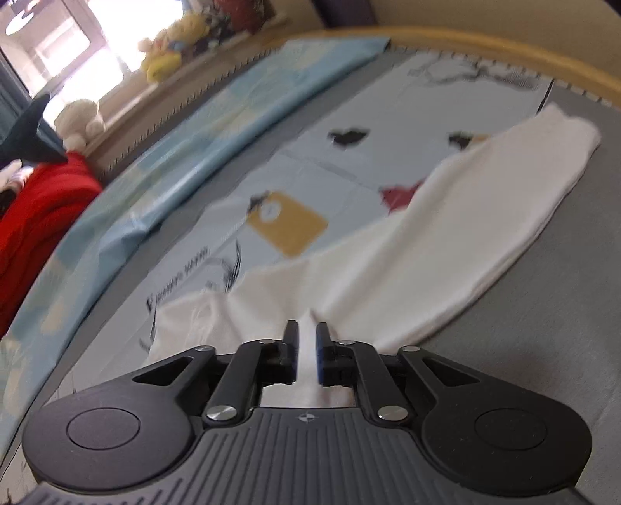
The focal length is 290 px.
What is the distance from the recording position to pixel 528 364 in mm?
161

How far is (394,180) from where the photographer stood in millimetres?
317

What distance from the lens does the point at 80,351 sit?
0.385m

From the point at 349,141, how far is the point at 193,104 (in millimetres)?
796

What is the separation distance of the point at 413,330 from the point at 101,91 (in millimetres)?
2070

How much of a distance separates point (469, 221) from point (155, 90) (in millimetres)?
1132

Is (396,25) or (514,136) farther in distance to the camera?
(396,25)

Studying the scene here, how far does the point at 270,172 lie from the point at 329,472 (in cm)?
42.0

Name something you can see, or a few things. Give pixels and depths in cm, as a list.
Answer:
- grey mattress (543, 311): 17.5 cm

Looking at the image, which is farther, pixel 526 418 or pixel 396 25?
pixel 396 25

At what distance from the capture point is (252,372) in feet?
0.251

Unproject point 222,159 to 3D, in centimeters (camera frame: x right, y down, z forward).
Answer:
(-15.5, -18.7, 49.5)

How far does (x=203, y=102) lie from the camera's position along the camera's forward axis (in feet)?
2.757

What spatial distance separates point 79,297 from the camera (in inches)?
17.20

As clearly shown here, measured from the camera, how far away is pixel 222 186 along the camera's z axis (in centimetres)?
45.3

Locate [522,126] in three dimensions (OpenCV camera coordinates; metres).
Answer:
(0.291, -0.183, 0.283)

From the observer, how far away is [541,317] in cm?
17.4

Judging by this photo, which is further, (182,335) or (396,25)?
(396,25)
